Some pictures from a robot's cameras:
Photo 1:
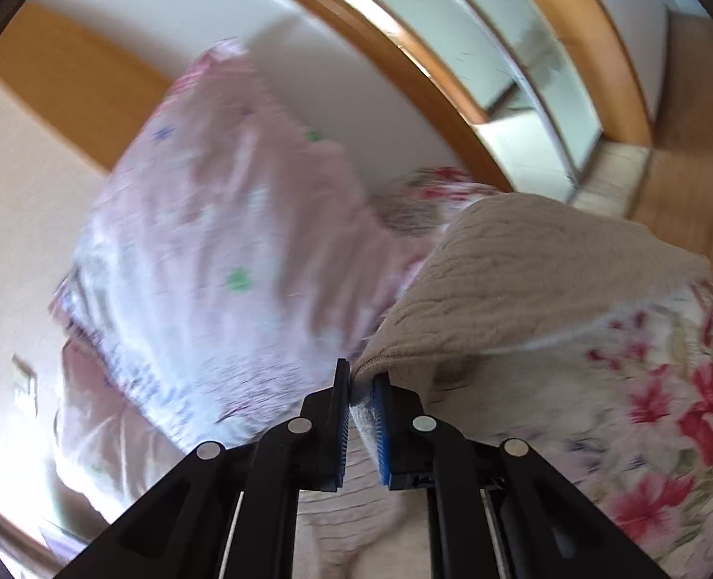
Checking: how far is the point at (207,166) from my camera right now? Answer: roughly 23.6 centimetres
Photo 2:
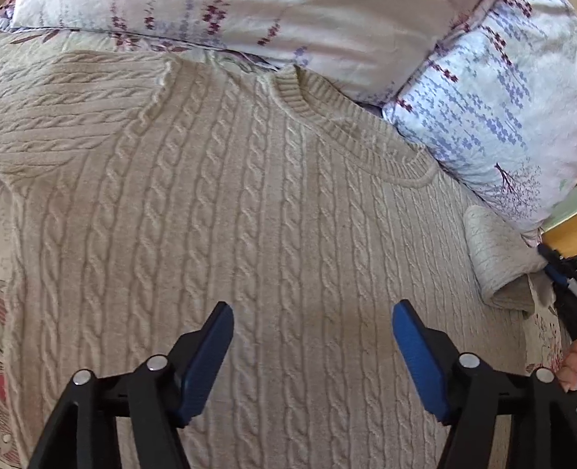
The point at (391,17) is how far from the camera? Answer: roughly 21.4 centimetres
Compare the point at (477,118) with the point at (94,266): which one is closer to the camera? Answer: the point at (94,266)
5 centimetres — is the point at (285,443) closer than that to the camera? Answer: no
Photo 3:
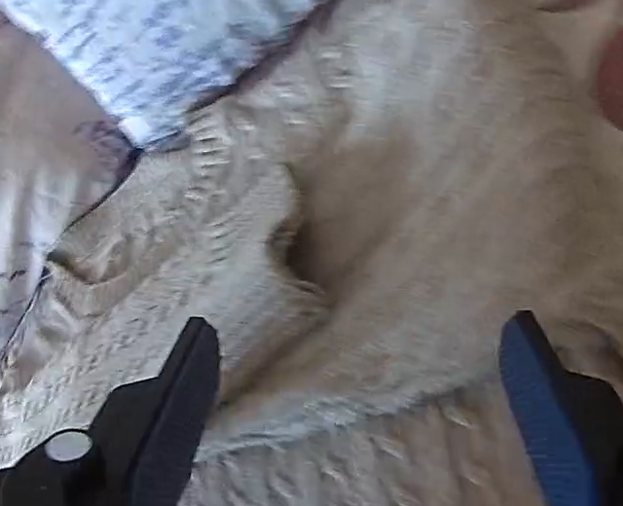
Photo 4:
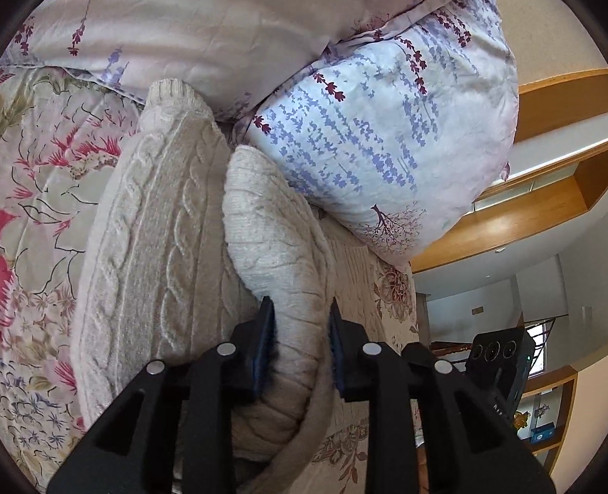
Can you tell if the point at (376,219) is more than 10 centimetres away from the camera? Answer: yes
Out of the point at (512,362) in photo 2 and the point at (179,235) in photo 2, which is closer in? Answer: the point at (179,235) in photo 2
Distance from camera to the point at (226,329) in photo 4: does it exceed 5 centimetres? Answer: yes
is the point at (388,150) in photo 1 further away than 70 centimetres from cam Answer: no
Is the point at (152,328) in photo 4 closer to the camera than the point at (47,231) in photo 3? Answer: yes
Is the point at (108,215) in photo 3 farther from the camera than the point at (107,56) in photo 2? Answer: yes
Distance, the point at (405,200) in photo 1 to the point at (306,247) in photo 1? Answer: roughly 12.6 centimetres
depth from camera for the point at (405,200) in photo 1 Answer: roughly 30.4 centimetres
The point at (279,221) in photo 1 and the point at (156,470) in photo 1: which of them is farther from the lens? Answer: the point at (156,470) in photo 1
